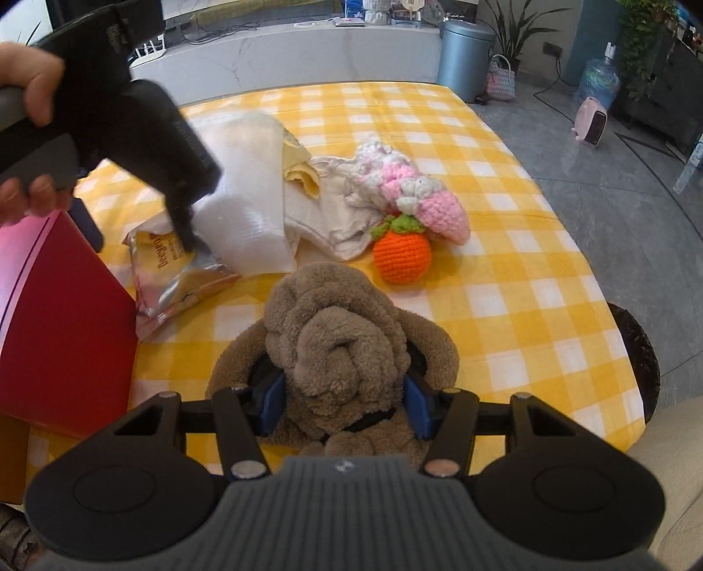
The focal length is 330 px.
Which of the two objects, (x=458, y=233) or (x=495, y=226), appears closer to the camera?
(x=458, y=233)

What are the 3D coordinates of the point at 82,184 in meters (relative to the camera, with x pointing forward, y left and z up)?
(0.324, 0.365, 0.152)

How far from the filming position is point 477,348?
0.207 meters

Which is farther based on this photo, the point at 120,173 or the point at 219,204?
the point at 120,173

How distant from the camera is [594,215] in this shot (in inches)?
34.78

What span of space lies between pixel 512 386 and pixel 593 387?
74 mm

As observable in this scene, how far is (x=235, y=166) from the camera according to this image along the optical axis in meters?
0.193

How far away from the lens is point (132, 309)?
0.205 metres

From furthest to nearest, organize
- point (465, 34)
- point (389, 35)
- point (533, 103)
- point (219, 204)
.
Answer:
point (533, 103) → point (389, 35) → point (465, 34) → point (219, 204)

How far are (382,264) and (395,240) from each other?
0.018m

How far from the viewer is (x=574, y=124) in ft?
3.996

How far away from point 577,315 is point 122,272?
0.386m

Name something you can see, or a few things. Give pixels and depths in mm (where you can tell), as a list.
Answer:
- brown plush toy [338, 351]
- crocheted orange fruit [402, 257]: 207 mm
- cream cloth [333, 219]: 256 mm
- red box [57, 325]
- yellow checked tablecloth [505, 263]: 246 mm

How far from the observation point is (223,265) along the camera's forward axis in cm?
21.1

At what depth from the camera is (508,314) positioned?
0.220 metres

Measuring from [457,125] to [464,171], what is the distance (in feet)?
0.356

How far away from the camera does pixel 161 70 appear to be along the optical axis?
1.119 metres

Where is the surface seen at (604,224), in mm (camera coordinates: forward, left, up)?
(863, -888, 244)
